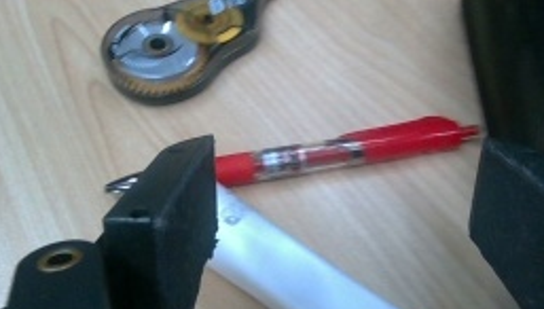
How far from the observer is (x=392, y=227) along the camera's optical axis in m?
0.169

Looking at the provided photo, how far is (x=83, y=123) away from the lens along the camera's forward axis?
195mm

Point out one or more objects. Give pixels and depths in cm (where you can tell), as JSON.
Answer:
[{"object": "white stick eraser", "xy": [318, 295], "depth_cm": 13.9}, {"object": "red pen", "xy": [350, 149], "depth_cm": 17.9}, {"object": "clear correction-tape dispenser", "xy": [180, 41]}]

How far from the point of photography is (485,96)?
0.185 m

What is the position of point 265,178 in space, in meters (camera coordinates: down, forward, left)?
(0.009, 0.179, 0.002)

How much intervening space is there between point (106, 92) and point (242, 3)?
0.247 feet

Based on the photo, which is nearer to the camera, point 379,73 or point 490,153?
point 490,153

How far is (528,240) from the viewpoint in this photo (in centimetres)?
7.9

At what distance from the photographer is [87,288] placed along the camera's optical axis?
0.063 metres

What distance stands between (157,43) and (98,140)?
4.9 centimetres

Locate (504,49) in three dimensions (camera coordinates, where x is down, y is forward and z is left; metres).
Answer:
(-0.035, 0.146, -0.077)

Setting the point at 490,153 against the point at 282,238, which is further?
the point at 282,238

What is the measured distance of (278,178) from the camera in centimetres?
18.1

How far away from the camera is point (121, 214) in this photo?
0.233ft

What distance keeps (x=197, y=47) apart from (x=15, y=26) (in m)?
0.095

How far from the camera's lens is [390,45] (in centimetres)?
22.5

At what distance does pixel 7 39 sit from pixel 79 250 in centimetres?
19.5

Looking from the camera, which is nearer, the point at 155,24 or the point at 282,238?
the point at 282,238
